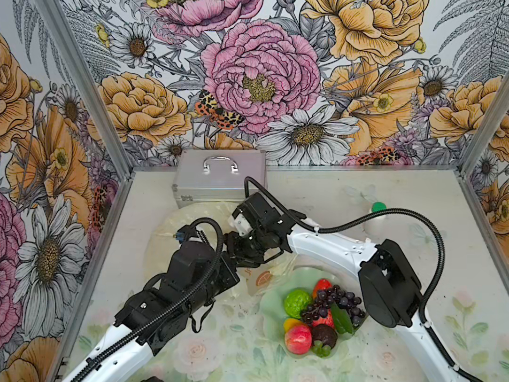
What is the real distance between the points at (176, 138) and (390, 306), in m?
0.893
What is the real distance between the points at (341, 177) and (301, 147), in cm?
17.0
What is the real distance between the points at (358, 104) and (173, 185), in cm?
60.4
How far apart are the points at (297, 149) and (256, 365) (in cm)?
70.3
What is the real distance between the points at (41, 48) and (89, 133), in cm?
26.9
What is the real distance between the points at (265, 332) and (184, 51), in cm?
75.8
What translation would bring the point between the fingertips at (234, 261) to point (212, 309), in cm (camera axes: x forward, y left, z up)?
-12.0, 2.3, -6.9
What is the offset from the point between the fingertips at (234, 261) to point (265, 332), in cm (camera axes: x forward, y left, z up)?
5.5, -6.6, -17.5
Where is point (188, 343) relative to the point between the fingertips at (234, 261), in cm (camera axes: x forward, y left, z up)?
7.8, 12.0, -21.0
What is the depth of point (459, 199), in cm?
118.2
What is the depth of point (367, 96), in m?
1.078
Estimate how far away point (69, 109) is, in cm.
96.8
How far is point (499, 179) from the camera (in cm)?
111.5
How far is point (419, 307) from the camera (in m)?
0.624
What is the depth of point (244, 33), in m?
0.935
